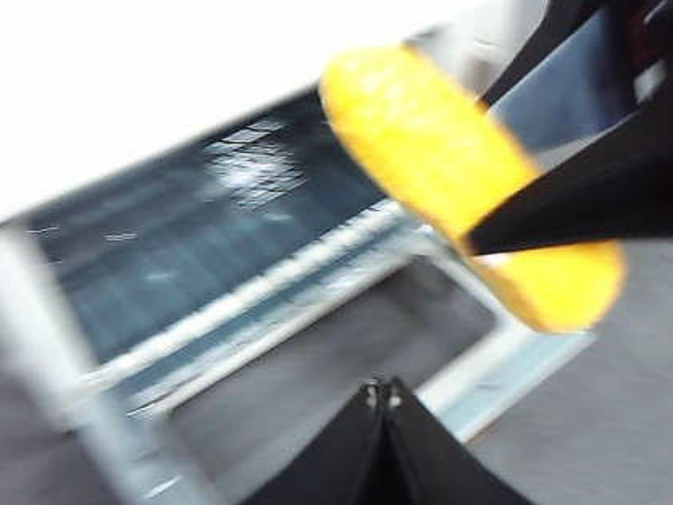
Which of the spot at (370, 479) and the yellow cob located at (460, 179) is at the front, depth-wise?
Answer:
The spot at (370, 479), by the look of it.
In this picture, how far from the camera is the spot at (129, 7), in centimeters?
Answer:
43.6 cm from the camera.
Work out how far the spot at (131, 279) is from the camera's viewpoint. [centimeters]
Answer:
Estimated at 51.0 cm.
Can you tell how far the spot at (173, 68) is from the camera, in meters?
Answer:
The camera is 0.395 m from the spot at (173, 68).
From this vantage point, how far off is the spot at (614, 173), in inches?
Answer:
About 6.6 in from the camera.
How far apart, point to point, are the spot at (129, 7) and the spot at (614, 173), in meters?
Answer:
Somewhere around 0.348 m.
